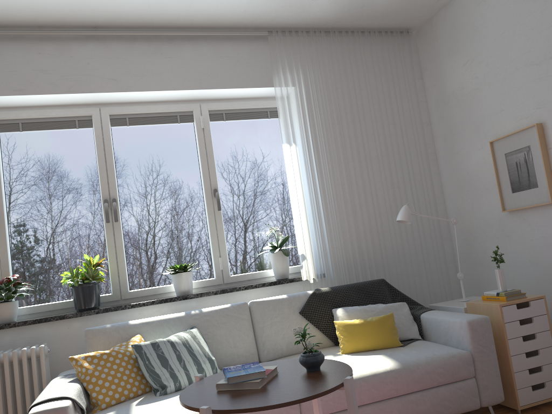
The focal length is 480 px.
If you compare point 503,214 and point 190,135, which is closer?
point 503,214

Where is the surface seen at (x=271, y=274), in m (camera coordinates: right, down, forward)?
(-0.04, 0.47, 3.82)

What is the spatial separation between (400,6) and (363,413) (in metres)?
3.00

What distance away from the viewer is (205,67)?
144 inches

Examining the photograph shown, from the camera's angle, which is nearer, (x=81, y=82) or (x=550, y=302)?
(x=550, y=302)

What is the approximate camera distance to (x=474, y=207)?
378 cm

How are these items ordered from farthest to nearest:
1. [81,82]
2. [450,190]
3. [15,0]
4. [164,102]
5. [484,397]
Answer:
[450,190], [164,102], [81,82], [15,0], [484,397]

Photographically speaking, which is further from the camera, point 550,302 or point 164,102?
point 164,102

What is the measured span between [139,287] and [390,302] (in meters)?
1.84

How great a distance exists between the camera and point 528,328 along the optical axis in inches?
113

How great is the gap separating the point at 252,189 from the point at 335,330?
1343 mm

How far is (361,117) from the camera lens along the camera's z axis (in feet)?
12.8

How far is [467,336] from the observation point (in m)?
2.74

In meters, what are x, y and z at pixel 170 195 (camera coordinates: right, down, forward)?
(-0.82, -0.15, 3.71)

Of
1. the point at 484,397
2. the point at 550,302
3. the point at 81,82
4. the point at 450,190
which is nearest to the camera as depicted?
the point at 484,397

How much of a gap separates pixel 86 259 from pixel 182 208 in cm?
80

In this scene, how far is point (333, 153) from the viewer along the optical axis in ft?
12.5

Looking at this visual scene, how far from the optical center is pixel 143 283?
3.57 m

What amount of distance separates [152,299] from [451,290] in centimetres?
239

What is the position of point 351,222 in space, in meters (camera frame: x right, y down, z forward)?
(0.59, 0.06, 3.77)

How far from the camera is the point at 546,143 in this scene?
3.07 meters

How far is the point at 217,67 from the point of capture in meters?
3.69

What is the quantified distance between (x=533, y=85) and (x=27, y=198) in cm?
355
